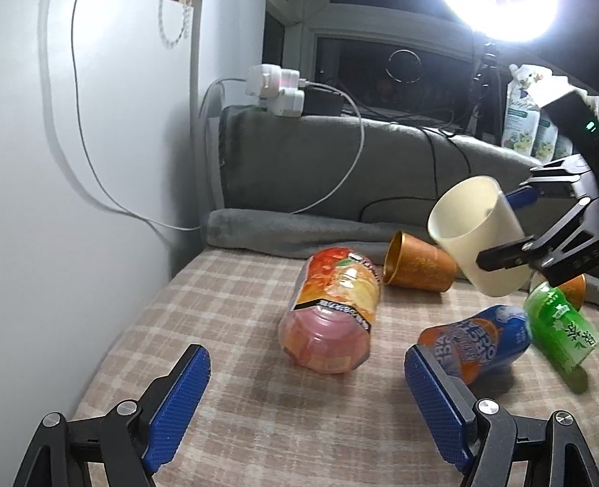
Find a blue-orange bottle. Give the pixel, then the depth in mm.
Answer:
(479, 338), 200 mm

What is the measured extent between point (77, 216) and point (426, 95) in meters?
1.158

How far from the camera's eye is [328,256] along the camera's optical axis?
26.5 centimetres

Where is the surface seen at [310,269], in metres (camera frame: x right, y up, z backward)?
(0.010, -0.023, -0.255)

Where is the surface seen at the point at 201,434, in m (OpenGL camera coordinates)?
(-0.074, -0.139, -0.175)

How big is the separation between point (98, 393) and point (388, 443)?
25.1 centimetres

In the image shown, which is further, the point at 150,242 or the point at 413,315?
the point at 150,242

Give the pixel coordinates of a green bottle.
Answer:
[560, 328]

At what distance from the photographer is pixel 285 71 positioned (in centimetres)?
36.5

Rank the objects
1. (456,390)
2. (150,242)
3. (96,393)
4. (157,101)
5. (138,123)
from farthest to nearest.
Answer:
(150,242)
(157,101)
(138,123)
(96,393)
(456,390)

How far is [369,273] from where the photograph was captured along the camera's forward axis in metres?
0.254

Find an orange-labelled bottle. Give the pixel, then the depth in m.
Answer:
(332,310), 0.207 m

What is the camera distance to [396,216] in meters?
0.410

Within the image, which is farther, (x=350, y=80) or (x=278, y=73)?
(x=350, y=80)

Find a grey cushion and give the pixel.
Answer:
[337,167]

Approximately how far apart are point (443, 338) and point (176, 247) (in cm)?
39.2

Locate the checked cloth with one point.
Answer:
[265,452]

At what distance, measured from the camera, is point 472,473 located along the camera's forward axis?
0.138 feet

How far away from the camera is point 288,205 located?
44.3 cm

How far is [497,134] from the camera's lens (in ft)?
1.301

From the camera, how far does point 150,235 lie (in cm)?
36.6

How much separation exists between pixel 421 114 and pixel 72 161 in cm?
113.4
